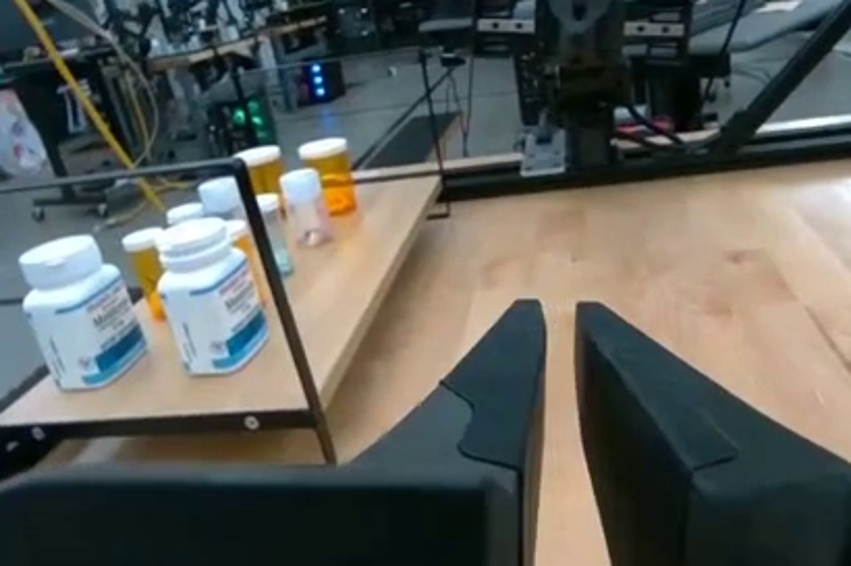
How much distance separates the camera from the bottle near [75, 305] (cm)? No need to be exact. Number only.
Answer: 38
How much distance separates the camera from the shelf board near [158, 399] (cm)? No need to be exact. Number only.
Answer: 37
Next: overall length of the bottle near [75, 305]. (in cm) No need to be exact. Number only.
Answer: 9
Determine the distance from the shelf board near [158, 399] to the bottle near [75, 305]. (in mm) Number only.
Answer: 72
